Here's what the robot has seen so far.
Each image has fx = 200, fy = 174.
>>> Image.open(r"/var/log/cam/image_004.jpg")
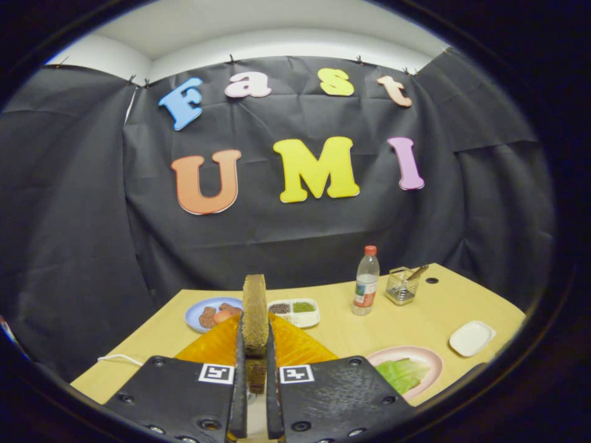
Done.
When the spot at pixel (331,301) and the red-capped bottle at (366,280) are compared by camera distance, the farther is the spot at pixel (331,301).
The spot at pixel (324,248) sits 866 mm from the camera.
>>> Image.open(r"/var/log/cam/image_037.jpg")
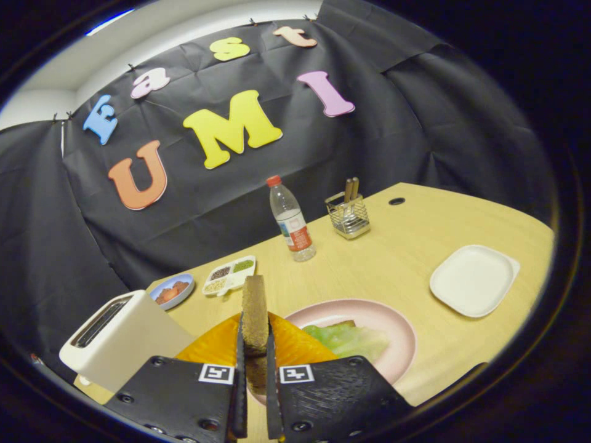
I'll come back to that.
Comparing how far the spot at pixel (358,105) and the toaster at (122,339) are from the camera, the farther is the spot at pixel (358,105).
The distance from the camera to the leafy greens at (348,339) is 187 mm.
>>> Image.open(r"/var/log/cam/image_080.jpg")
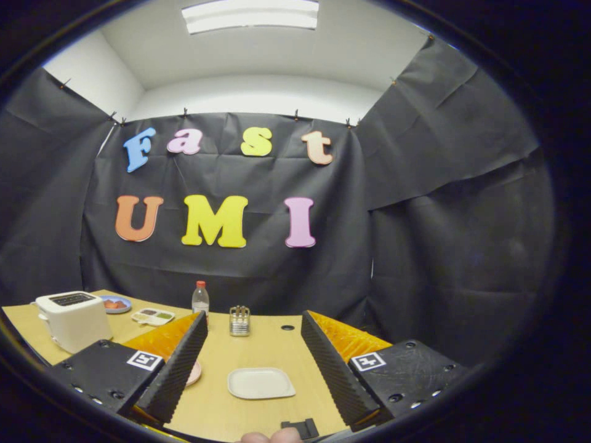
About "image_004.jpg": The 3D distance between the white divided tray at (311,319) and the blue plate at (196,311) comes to 367 mm.
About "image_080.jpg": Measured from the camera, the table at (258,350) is 482 mm away.
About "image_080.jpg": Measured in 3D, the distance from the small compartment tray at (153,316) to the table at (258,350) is 466 mm.
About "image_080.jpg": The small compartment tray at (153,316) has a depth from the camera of 557 mm.
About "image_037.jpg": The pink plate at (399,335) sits 164 mm from the camera.
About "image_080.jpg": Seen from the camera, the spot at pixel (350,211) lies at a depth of 1142 mm.
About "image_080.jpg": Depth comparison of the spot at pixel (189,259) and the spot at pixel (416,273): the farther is the spot at pixel (189,259).
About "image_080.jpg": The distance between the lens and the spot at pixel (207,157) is 1061 mm.
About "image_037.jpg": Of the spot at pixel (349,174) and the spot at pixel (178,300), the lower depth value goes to the spot at pixel (178,300).
